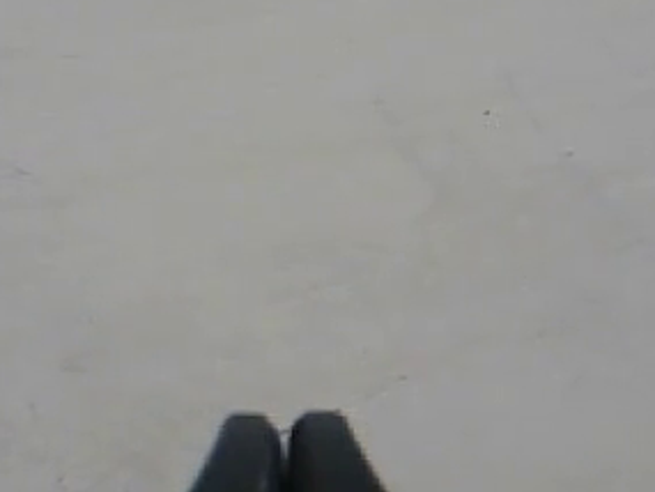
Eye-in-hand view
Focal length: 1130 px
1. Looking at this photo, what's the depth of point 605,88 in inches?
19.3 in
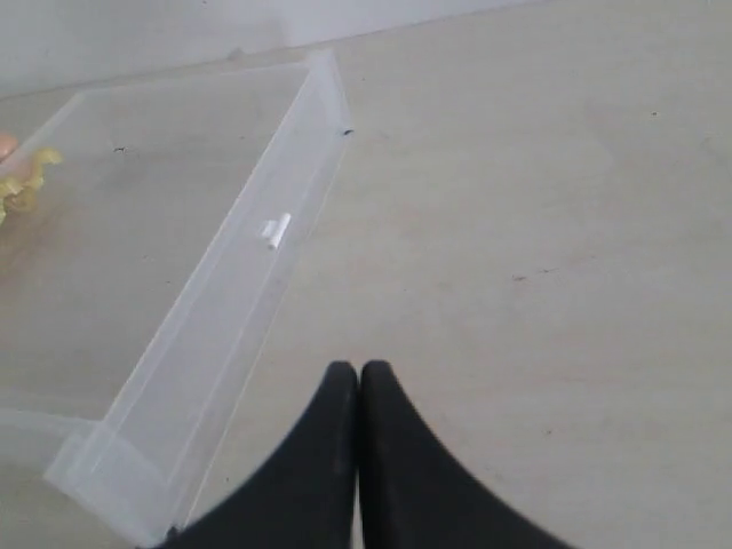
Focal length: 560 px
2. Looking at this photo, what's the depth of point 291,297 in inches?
13.6 in
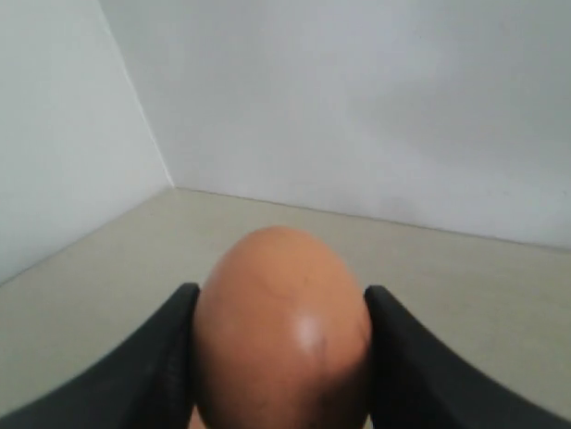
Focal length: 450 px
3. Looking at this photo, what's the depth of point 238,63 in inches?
19.7 in
